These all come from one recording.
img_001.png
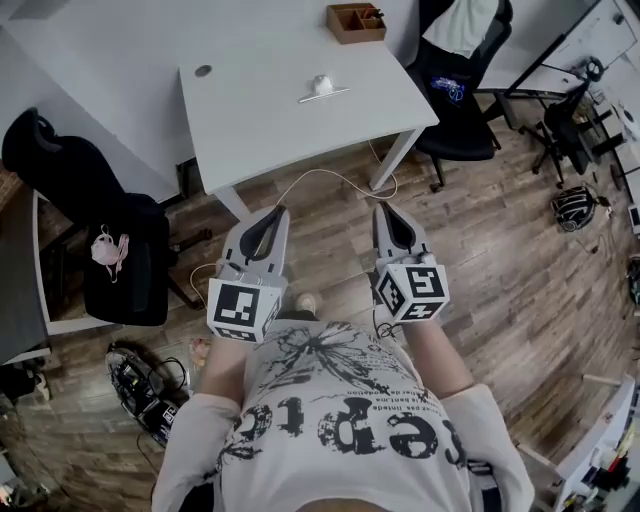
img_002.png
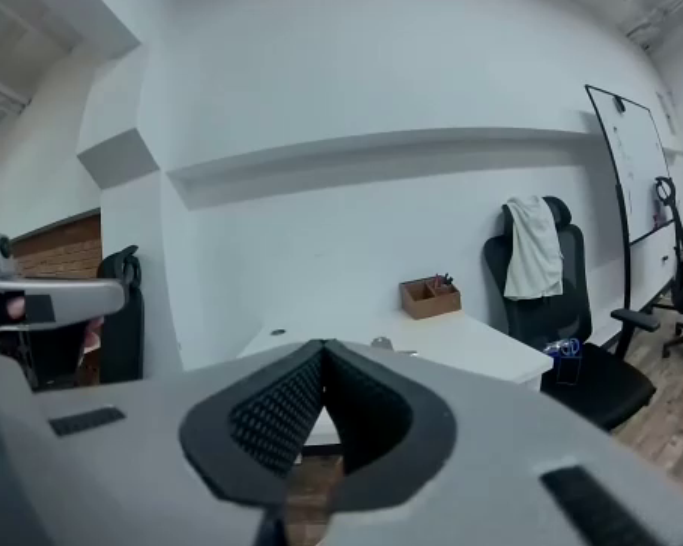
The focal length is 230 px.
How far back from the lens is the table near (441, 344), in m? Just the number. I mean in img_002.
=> 0.664
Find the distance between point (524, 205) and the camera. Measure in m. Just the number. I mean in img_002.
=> 0.902
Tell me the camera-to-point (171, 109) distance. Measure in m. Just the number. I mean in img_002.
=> 0.706
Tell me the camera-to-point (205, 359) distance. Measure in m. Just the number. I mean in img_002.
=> 0.969
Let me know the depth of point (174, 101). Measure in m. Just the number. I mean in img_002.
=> 0.701
